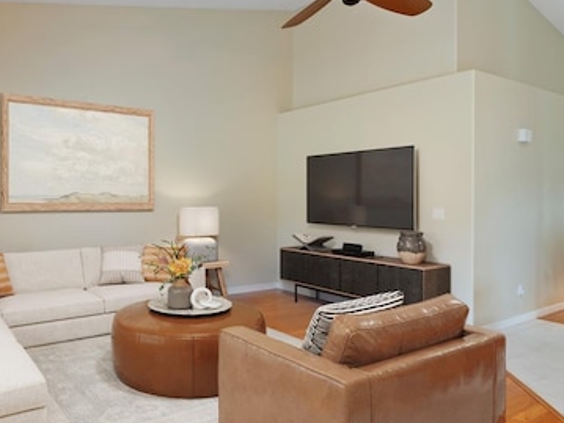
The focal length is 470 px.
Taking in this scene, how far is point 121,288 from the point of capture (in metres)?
4.32

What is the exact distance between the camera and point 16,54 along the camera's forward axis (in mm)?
4293

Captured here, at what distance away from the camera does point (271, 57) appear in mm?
6407

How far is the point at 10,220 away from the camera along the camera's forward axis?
4.31m

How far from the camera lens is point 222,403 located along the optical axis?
230 cm

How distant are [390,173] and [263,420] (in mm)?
3649

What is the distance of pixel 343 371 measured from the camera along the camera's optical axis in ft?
5.94

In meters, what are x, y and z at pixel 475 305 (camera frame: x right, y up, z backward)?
(1.71, -0.86, -4.75)

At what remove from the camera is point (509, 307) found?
17.0ft

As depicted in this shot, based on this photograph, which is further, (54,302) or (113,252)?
(113,252)

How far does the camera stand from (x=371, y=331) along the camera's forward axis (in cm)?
195

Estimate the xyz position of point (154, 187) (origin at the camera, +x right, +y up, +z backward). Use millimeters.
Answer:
(-1507, 277, -5354)

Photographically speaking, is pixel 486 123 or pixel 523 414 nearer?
pixel 523 414

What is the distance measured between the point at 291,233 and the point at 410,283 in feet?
6.99

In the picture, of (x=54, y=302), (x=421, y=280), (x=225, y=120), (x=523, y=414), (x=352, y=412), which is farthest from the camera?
(x=225, y=120)

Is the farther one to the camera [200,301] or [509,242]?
[509,242]

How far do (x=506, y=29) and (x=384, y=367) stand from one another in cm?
490

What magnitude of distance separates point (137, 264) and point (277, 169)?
8.73 feet

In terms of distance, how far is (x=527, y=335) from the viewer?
4.86 meters

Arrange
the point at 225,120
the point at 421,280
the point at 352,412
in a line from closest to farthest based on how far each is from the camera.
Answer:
the point at 352,412, the point at 421,280, the point at 225,120

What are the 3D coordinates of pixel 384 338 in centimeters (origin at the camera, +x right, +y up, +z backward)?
(39, -50, -199)

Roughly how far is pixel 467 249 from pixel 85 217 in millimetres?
3792

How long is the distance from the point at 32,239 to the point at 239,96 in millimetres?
3152
